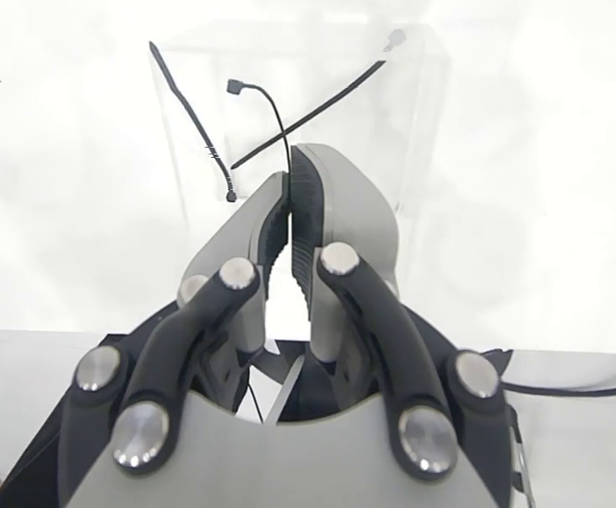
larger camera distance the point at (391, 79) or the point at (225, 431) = the point at (391, 79)
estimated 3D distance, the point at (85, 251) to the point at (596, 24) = 29.2 centimetres
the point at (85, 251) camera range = 25.2 centimetres
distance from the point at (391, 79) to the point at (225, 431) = 13.0 centimetres
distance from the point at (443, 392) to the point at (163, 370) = 4.7 centimetres
